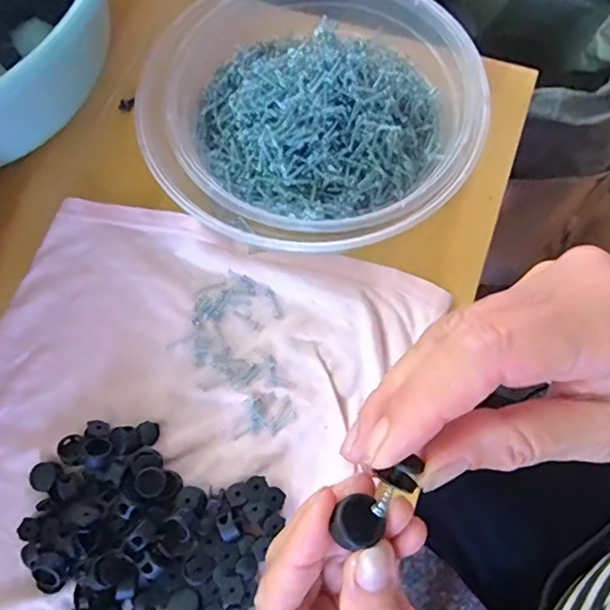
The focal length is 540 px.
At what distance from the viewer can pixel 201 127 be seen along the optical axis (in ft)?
1.240

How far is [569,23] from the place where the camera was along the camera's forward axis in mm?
694

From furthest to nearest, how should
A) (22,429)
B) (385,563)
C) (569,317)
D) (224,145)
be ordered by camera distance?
(224,145)
(22,429)
(385,563)
(569,317)

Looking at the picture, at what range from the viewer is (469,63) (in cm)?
37.1

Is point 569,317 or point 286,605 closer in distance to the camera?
point 569,317

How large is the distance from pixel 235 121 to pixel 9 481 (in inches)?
10.61

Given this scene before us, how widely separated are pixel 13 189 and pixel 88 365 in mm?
154

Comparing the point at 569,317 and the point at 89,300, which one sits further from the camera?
the point at 89,300

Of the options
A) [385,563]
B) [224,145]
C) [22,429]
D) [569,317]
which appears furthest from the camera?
[224,145]

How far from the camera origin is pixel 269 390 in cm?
33.0

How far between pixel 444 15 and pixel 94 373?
33.7 cm

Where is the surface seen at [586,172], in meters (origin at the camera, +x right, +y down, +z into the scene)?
(0.332, -0.156, 0.653)

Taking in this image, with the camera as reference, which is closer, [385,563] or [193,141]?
[385,563]

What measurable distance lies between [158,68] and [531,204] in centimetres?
47.5

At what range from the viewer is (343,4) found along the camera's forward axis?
1.348 ft

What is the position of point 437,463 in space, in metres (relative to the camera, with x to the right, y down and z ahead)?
(0.039, 0.047, 0.158)

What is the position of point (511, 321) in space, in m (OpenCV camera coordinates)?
(0.057, 0.005, 0.150)

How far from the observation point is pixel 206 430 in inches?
12.71

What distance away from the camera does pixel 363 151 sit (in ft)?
1.164

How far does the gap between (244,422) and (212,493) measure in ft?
0.148

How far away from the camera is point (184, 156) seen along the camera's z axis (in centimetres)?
35.4

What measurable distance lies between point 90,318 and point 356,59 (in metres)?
0.239

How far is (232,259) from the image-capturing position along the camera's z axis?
1.179 ft
